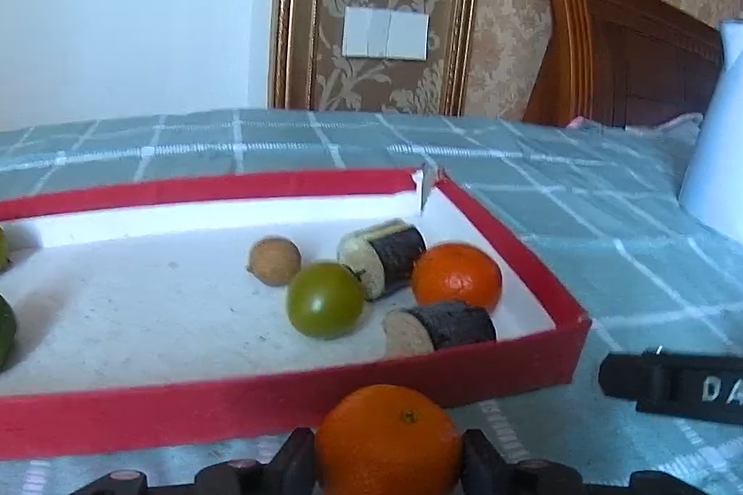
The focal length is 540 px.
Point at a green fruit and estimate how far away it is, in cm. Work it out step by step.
Location: (323, 298)
Endpoints: (286, 300), (364, 300)
Apparent size = 364 - 286 = 78 px
Physical size ≈ 3.4 cm
Depth = focal length × physical size / apparent size = 540 × 3.4 / 78 = 23.5 cm
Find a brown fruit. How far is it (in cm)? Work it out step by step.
Location: (275, 258)
Endpoints: (258, 279), (289, 240)
Apparent size = √((289 - 258)² + (279 - 240)²) = 50 px
Physical size ≈ 2.5 cm
Depth = focal length × physical size / apparent size = 540 × 2.5 / 50 = 27.0 cm
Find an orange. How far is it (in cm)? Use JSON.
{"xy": [387, 446], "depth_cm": 13.1}
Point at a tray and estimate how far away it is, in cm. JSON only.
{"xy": [147, 333], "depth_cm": 22.6}
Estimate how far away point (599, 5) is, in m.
1.028
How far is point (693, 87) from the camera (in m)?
1.371
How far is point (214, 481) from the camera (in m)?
0.093
